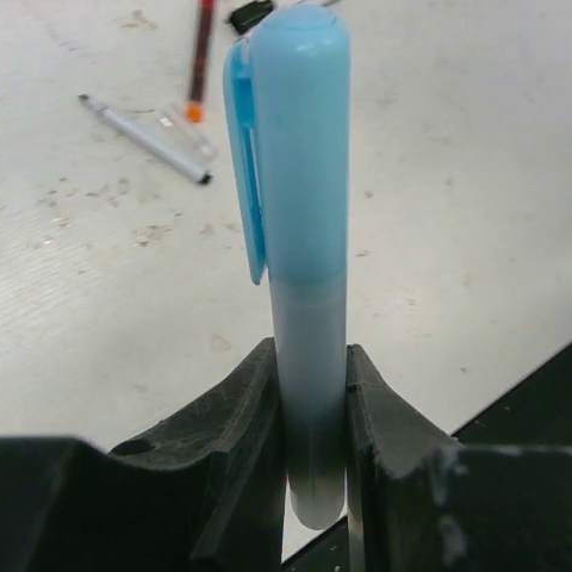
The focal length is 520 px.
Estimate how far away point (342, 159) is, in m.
0.078
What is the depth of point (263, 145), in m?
0.075
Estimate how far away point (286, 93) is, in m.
0.069
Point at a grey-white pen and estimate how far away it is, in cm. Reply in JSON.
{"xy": [113, 118], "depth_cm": 30.5}
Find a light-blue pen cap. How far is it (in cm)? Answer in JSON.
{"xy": [288, 60], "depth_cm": 6.6}
